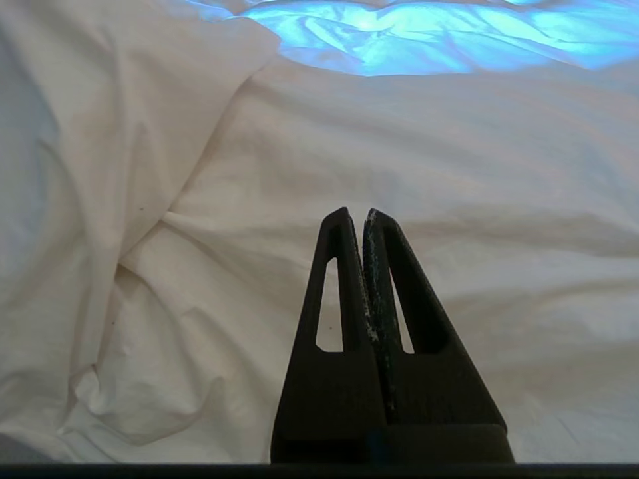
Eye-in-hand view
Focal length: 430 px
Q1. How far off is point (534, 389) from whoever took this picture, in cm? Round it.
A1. 28 centimeters.

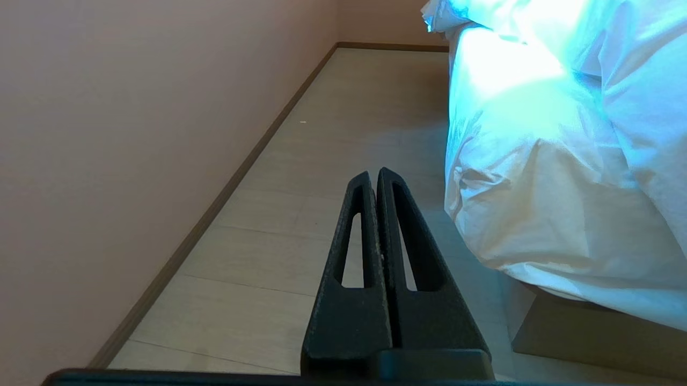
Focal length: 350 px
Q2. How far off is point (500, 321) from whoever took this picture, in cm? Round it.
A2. 88 centimeters.

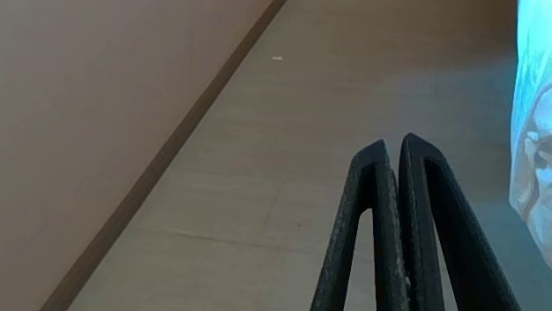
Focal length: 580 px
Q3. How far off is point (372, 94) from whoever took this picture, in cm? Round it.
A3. 150 centimeters.

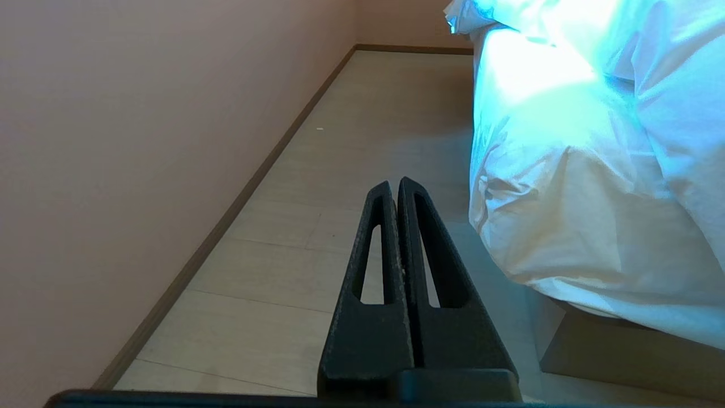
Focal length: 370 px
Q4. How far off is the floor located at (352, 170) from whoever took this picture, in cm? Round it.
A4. 140 centimeters.

